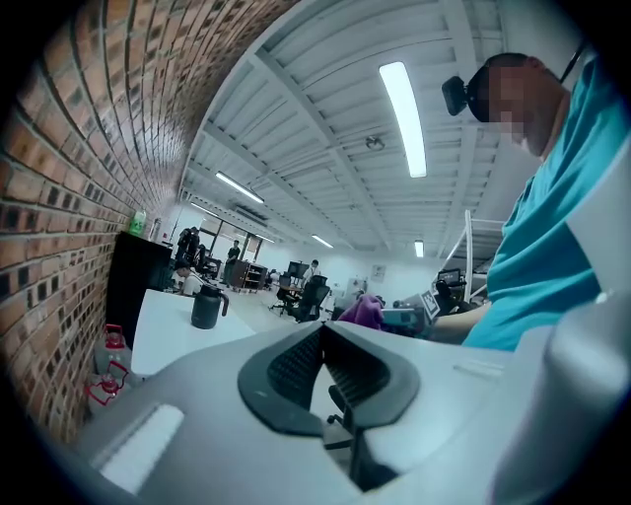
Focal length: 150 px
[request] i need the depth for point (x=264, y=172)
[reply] It's roughly 2566 mm from the lens.
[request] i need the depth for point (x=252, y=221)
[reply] It's roughly 4689 mm from the lens.
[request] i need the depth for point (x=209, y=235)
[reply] It's roughly 4366 mm from the lens.
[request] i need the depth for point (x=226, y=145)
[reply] It's roughly 1921 mm from the lens.
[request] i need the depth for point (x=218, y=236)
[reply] It's roughly 4387 mm from the lens.
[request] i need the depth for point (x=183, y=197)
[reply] It's roughly 4008 mm from the lens.
